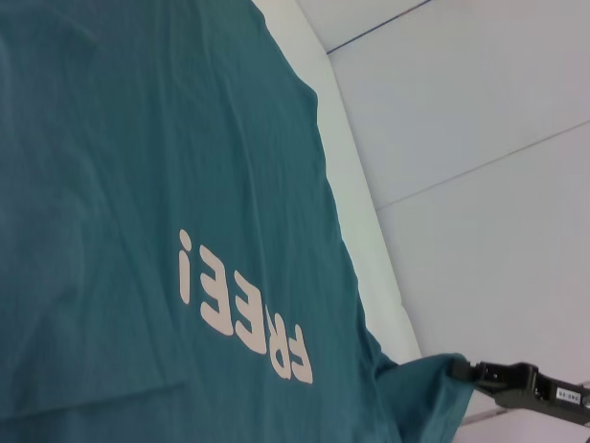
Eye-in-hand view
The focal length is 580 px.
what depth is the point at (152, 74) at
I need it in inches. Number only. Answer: 15.5
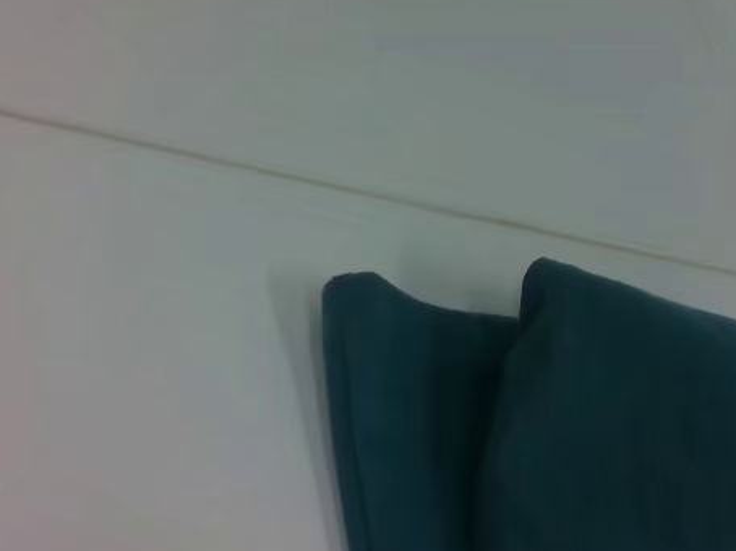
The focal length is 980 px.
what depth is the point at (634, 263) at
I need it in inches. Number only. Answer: 12.8
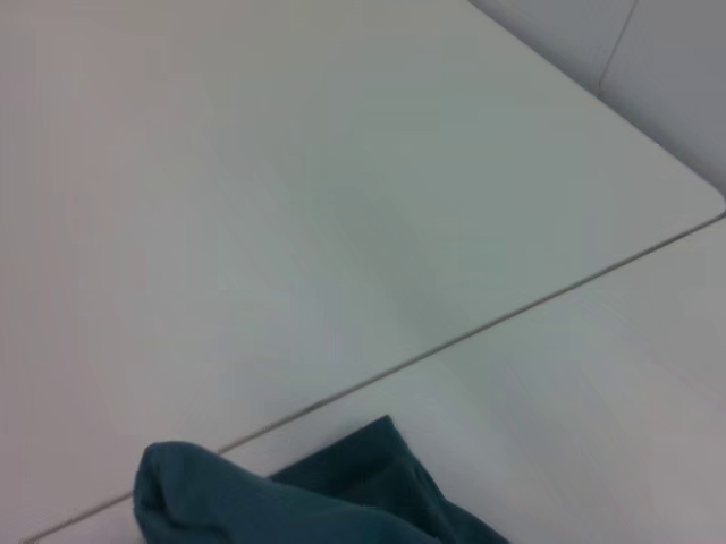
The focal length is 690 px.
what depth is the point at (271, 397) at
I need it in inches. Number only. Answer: 17.1
